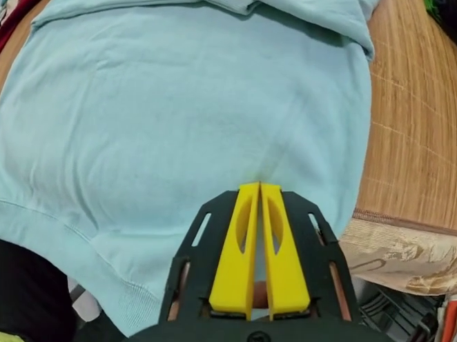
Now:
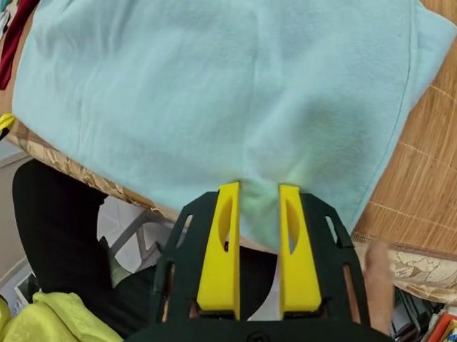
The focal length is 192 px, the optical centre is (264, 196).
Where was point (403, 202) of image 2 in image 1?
[394, 176]
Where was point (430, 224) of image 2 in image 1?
[419, 197]
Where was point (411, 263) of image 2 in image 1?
[413, 241]
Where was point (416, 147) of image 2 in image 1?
[392, 128]
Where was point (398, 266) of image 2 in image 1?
[404, 245]
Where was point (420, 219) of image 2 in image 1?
[411, 192]
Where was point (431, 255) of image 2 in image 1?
[427, 230]
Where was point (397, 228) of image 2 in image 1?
[395, 202]
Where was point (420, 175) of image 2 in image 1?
[401, 151]
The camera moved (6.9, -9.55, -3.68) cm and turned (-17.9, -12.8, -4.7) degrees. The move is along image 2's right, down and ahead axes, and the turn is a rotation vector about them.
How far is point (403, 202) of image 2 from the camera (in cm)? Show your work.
Same point in image 1: (394, 176)
Lens distortion: too large to triangulate
Estimated depth: about 23.5 cm
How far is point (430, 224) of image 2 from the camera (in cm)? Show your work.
Same point in image 1: (419, 197)
Lens distortion: too large to triangulate
Estimated depth: about 24.3 cm
